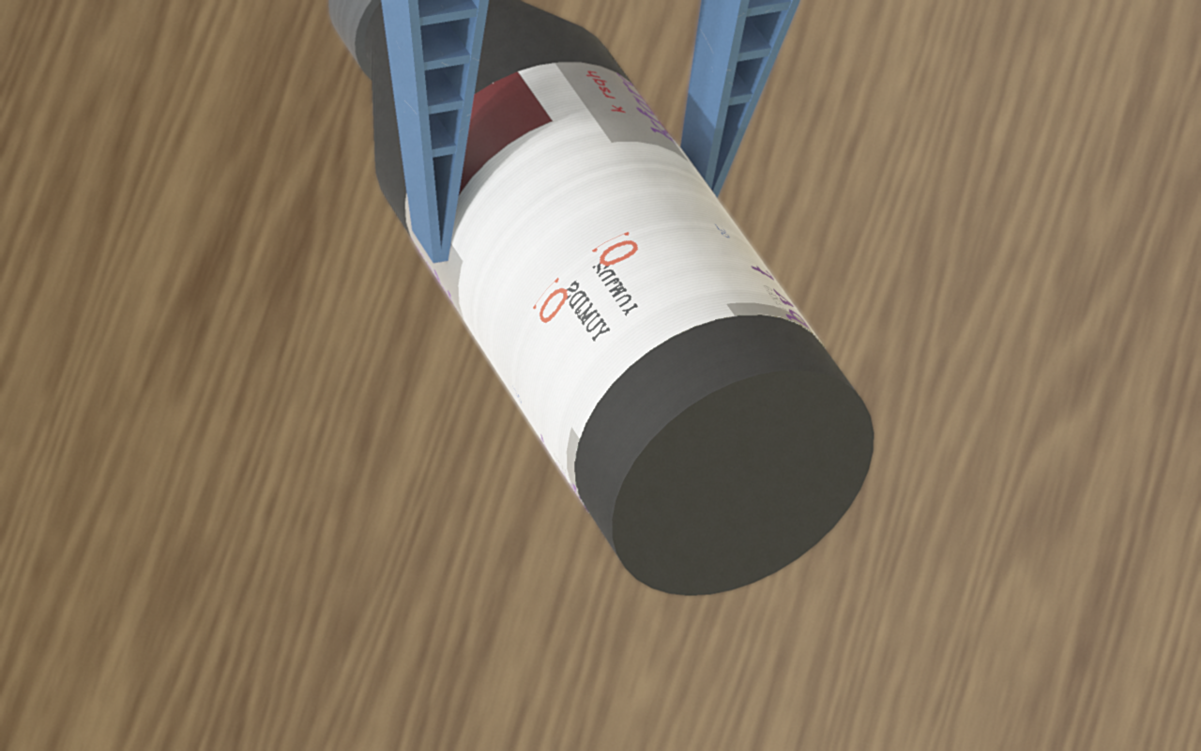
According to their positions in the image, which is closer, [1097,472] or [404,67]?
[404,67]

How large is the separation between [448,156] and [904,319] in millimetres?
1120

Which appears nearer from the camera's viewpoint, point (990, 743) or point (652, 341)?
point (652, 341)

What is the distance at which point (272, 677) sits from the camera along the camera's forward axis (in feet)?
6.12

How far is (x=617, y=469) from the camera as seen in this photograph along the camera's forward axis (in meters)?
0.78

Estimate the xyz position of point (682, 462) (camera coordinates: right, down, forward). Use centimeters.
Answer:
(1.4, 1.4, 77.6)

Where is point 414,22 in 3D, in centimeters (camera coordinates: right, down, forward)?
(-3.1, -5.9, 78.2)

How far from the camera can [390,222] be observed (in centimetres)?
192.4

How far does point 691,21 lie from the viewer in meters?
1.96

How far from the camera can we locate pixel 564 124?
2.683 ft

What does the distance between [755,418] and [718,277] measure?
0.03 meters

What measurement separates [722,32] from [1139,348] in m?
1.12

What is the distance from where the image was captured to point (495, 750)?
186.0 cm

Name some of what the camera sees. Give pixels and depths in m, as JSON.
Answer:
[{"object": "bottle", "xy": [630, 312], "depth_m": 0.785}]

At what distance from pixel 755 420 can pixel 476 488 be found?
3.665 feet

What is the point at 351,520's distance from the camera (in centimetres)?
188.6

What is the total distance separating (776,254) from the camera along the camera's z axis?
1.93 m

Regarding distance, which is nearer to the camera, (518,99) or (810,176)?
(518,99)
